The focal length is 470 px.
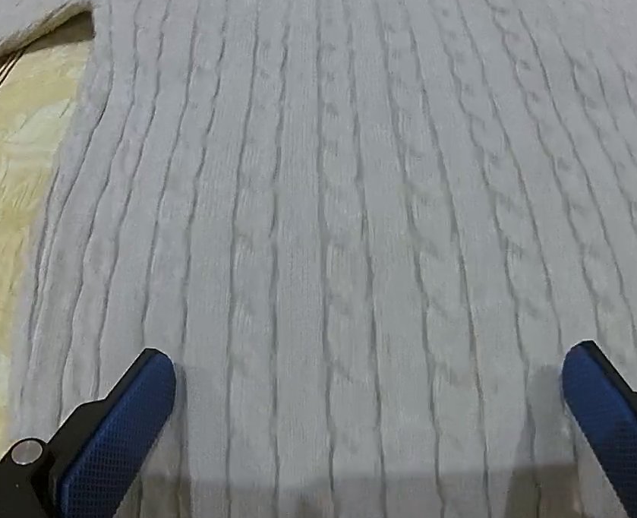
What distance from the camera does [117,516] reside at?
99mm

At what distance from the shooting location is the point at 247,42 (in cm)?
17.7

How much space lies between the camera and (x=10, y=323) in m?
0.128

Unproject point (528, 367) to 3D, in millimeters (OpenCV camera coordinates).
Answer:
(54, 30, 111)

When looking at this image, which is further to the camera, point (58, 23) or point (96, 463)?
point (58, 23)

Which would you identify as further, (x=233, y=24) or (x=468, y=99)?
(x=233, y=24)

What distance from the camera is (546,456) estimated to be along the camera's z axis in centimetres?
10.0

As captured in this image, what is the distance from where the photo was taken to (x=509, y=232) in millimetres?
131

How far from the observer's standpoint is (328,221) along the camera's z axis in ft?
0.444

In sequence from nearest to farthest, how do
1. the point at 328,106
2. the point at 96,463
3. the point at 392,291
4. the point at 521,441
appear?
the point at 96,463 → the point at 521,441 → the point at 392,291 → the point at 328,106

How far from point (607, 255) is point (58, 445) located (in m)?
0.151

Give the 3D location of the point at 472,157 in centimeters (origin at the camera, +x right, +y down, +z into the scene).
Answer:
(5.0, -3.3, 14.4)

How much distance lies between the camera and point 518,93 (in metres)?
0.160

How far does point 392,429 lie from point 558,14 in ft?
0.703

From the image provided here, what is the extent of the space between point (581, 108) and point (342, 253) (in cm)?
11.4

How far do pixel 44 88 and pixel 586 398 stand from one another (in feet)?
0.794

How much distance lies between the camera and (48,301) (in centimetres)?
12.3

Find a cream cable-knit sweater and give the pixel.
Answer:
(372, 178)
